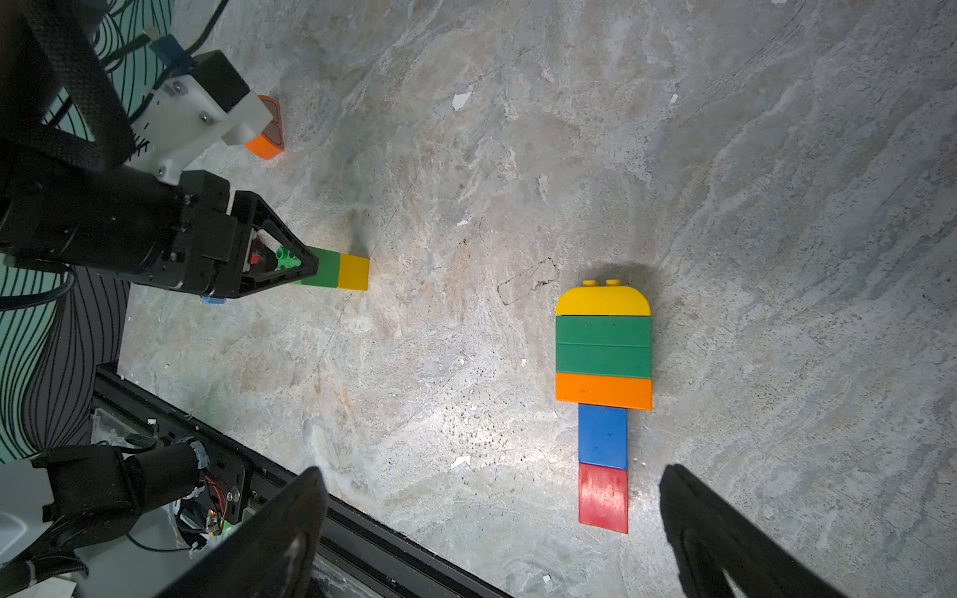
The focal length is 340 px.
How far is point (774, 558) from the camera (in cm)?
6.4
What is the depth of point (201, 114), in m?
0.231
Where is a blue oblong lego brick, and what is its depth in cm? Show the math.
Location: (603, 422)
Edge pixels: (578, 437), (626, 437)
Span in pixels = 626 - 578 = 48 px
Physical span ≈ 3.1 cm
Depth = focal length * physical span / span in pixels = 340 * 3.1 / 48 = 22.0 cm
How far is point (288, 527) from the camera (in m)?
0.080
